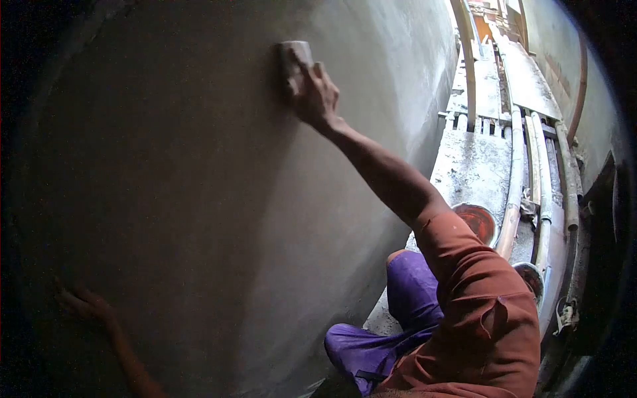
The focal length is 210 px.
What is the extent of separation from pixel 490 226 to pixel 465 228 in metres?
0.57

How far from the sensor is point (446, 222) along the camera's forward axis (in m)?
0.25

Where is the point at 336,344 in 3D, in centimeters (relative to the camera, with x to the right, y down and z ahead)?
(6.7, 47.0, 57.6)

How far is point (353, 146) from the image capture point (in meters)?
0.37

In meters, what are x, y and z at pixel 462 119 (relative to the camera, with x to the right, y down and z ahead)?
(0.953, -0.564, 0.992)

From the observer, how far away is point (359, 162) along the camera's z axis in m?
0.38

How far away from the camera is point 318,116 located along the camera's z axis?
0.37 m

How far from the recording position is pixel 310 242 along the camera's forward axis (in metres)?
0.62

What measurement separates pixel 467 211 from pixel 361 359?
2.160ft

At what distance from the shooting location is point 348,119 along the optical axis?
655mm

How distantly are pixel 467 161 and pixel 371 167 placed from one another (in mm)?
864

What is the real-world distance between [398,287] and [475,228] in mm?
458

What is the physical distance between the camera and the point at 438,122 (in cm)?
126.9

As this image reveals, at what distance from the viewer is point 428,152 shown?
1.24 meters

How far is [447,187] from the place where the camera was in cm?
86.2

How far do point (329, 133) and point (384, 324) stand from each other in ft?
2.58

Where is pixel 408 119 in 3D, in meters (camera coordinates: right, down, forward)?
(0.420, -0.395, 0.817)
